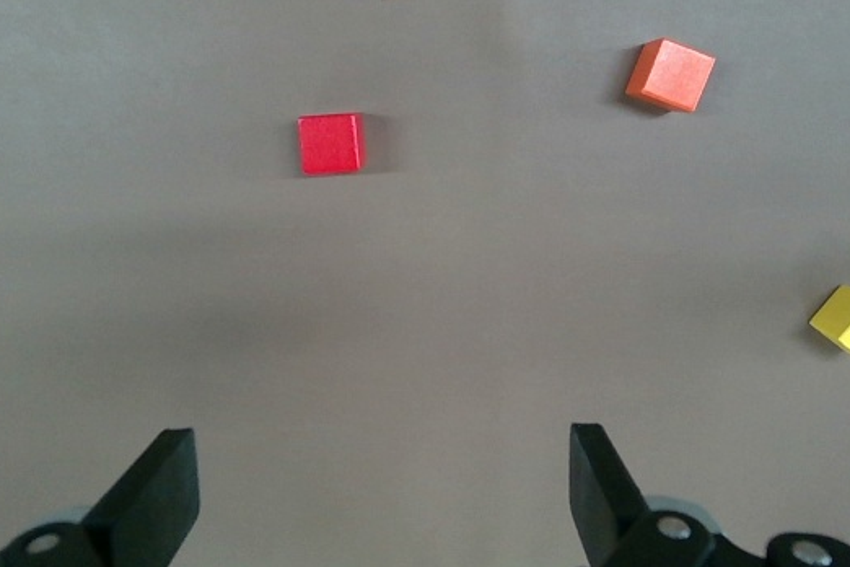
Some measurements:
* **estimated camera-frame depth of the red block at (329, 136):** 21 in
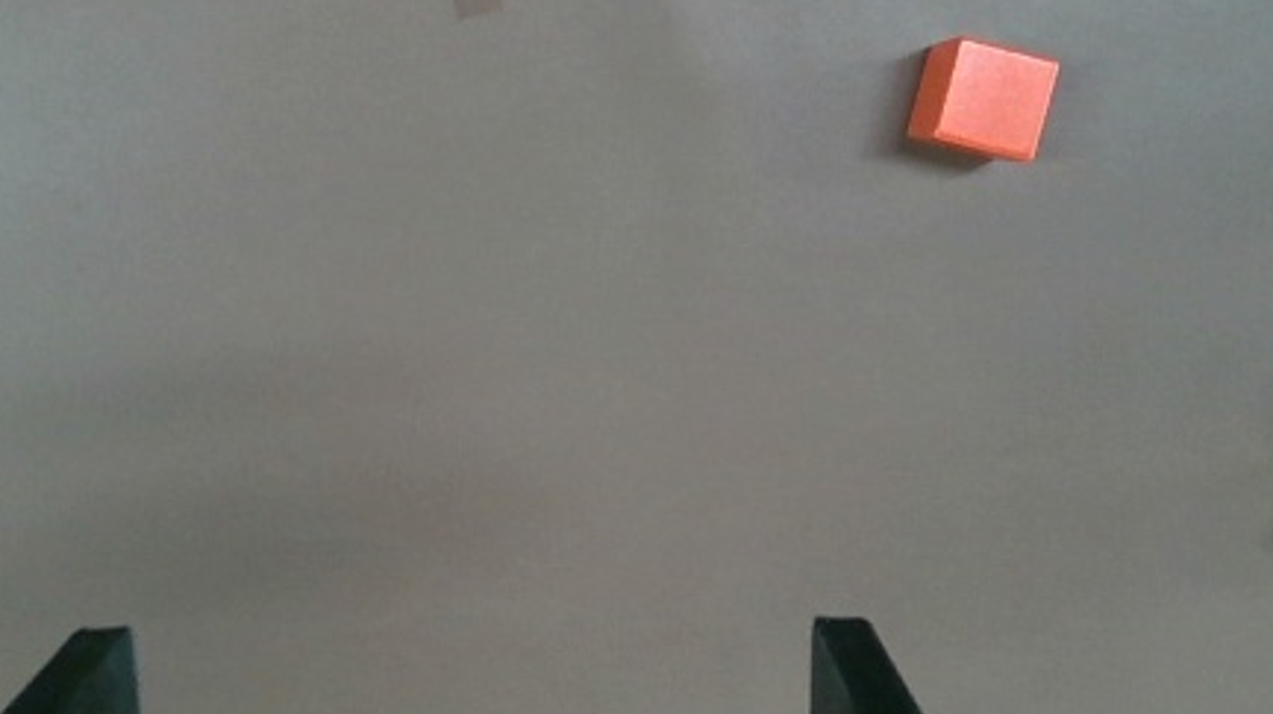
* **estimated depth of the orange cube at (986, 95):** 21 in
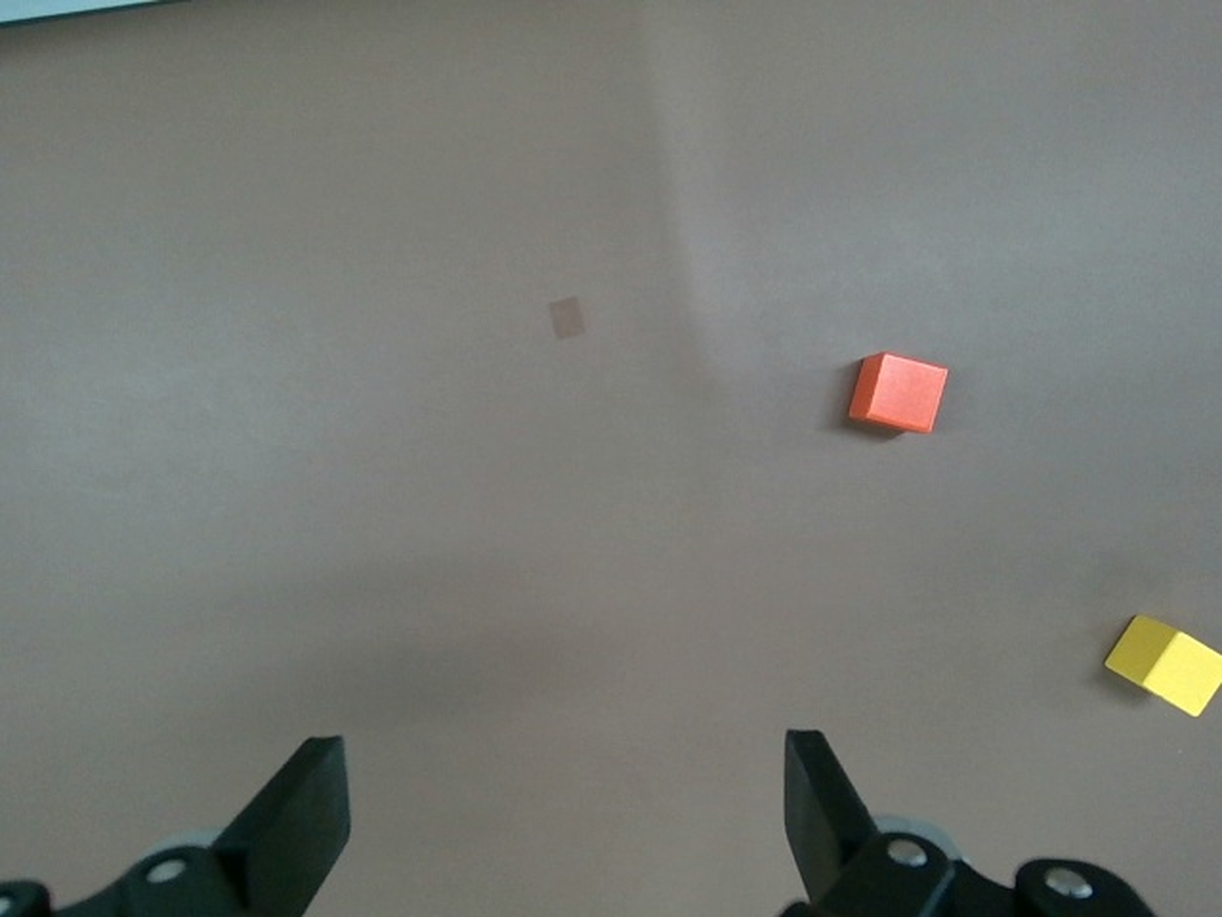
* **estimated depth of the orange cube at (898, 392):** 21 in
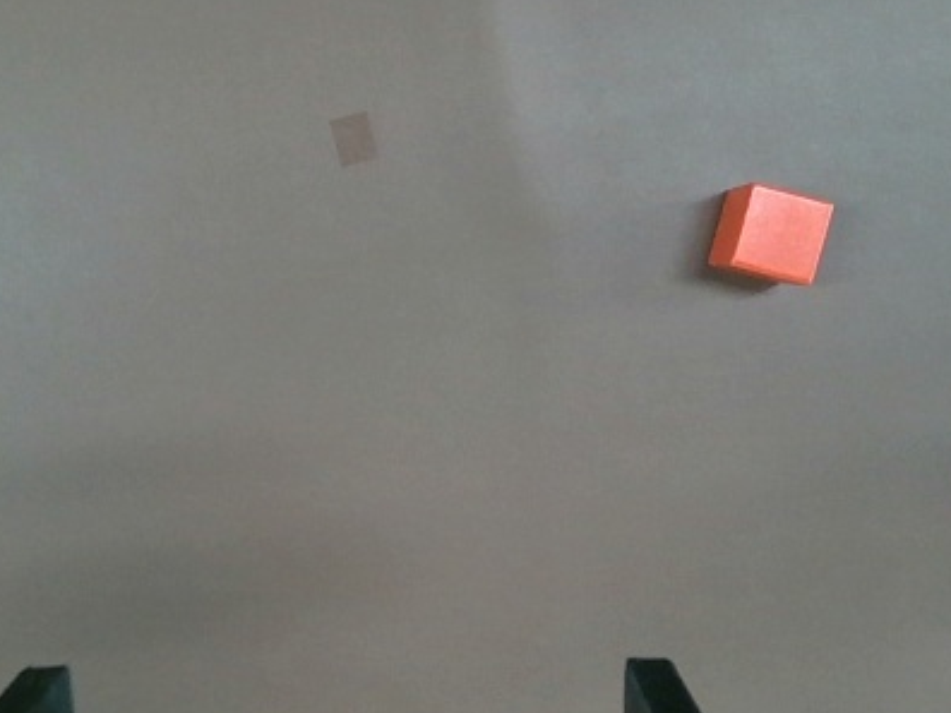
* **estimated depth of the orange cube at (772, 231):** 21 in
